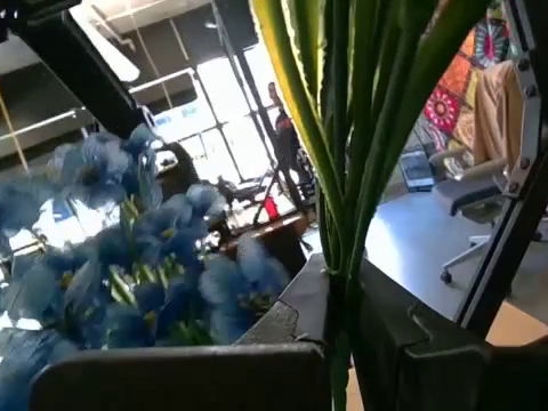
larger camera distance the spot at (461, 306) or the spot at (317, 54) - the spot at (461, 306)
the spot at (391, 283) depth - 81mm
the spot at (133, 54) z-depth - 3894mm
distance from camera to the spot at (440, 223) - 2985mm
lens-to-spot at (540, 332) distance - 371mm
